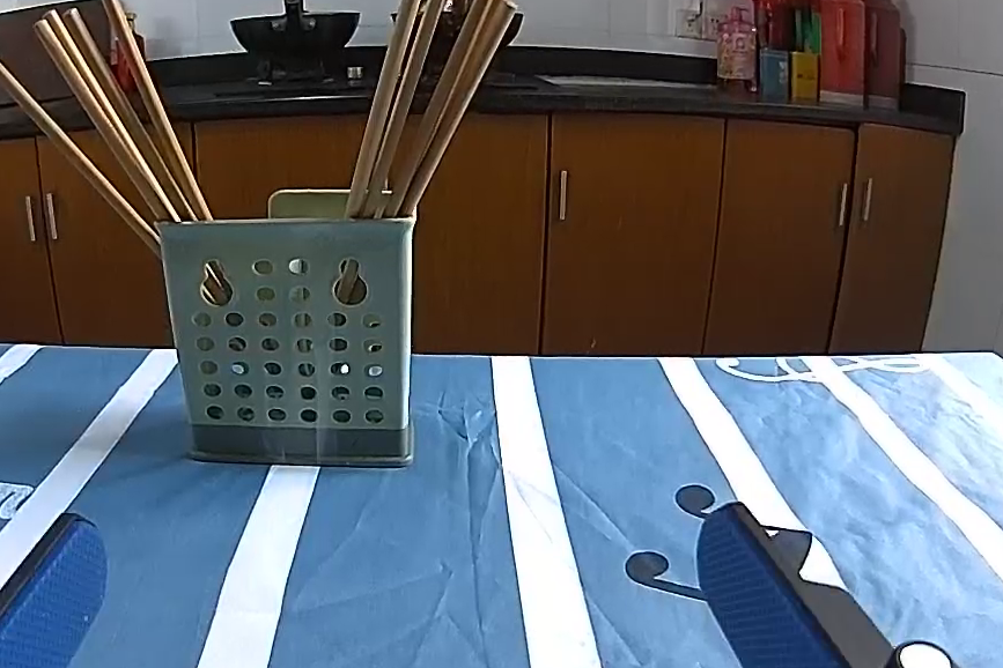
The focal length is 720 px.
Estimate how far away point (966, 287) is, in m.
1.437
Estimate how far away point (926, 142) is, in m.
1.433
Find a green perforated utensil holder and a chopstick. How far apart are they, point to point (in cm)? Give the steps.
Green perforated utensil holder: pixel (286, 307), depth ≈ 35.8 cm
Chopstick: pixel (402, 42), depth ≈ 27.8 cm
Gap across the image ≈ 12.3 cm
Depth gap = 35.8 - 27.8 = 8.0 cm
Total distance = sqrt(gap across the image^2 + depth gap^2) = sqrt(12.3^2 + 8.0^2) = 14.7 cm
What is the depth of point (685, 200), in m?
1.490
